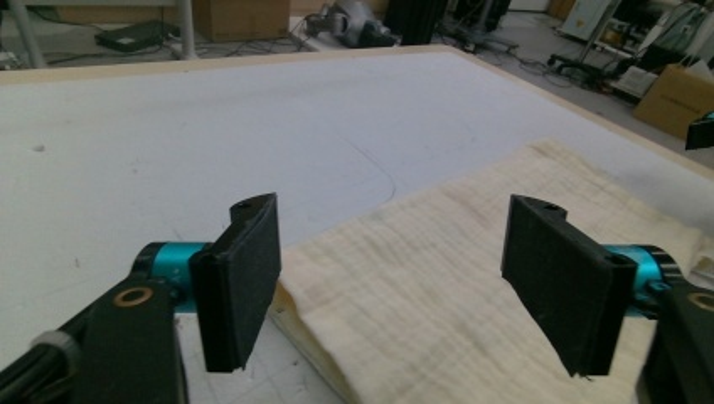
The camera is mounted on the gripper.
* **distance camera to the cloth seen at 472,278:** 8.1 inches
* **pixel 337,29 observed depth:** 92.5 inches
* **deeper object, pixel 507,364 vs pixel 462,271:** pixel 462,271
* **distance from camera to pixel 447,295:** 7.6 inches
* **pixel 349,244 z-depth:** 8.1 inches
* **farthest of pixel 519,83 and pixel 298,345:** pixel 519,83
